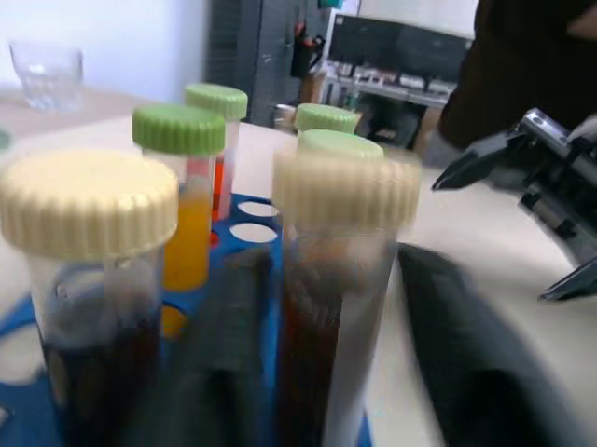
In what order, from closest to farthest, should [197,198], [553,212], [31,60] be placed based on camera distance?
[197,198], [553,212], [31,60]

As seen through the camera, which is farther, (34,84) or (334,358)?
(34,84)

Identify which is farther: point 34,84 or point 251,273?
point 34,84

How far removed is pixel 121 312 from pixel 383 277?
0.07m

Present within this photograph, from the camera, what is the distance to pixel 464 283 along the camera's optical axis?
79 millimetres

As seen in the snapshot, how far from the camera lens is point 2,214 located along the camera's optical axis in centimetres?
7.6

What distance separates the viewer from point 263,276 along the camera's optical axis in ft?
0.31

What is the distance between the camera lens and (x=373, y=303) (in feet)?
0.31

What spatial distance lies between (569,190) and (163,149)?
0.739 ft

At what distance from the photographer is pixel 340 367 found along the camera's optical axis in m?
0.10

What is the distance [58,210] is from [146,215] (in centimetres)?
1.7

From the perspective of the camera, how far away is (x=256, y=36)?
100.5 cm

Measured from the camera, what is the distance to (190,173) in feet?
0.50

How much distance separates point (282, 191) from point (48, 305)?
61mm

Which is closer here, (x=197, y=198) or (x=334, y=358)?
(x=334, y=358)

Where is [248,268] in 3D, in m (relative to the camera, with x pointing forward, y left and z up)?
(0.093, 0.013, -0.011)

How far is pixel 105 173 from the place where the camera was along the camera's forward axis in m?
0.09

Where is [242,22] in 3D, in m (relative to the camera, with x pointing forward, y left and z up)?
(0.998, 0.155, 0.557)

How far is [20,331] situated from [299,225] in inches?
4.67

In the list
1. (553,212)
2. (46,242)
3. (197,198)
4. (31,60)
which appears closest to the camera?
(46,242)

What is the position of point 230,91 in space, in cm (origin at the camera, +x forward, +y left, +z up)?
(21.9, 4.1, 8.0)

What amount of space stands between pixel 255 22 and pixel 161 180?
1053 millimetres

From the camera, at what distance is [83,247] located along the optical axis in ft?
0.25
